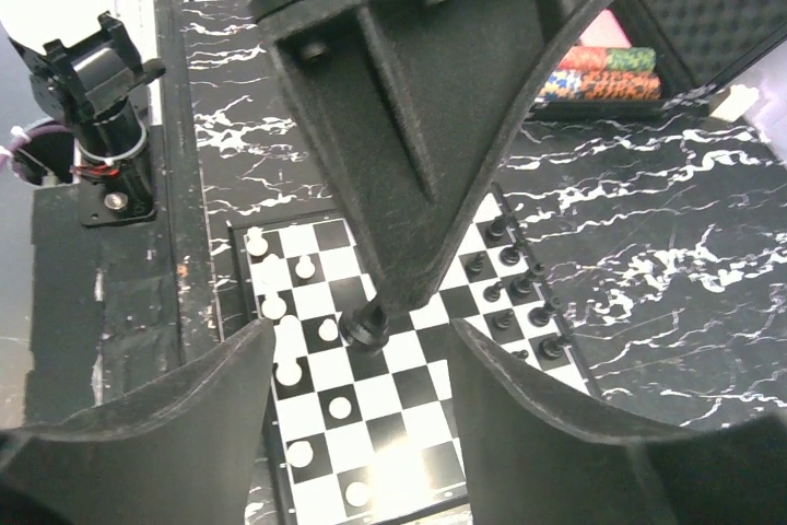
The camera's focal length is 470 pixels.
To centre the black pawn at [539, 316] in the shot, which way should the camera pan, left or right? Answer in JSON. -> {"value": "right"}
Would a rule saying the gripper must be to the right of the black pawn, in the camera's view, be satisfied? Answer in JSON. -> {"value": "no"}
